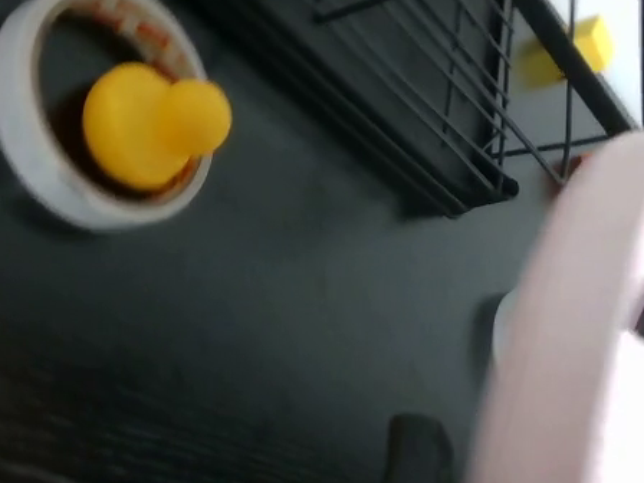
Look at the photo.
Prompt: What distance separates the point at (444, 283) from the camera? A rough figure will do. Reply in plain English.
Response: The depth at the point at (444, 283) is 54 cm.

Prompt: Am I right that the point at (102, 479) is closer to the camera than the point at (275, 469), or not? Reply YES or NO.
Response: YES

Prompt: How far away does the point at (43, 308) sit from the point where this was shot? A rough figure will do. Reply in plain English.
Response: The camera is separated from the point at (43, 308) by 31 cm.

Prompt: what depth is the point at (488, 107) at
A rough figure will do. Reply in plain English.
Response: The point at (488, 107) is at a depth of 61 cm.

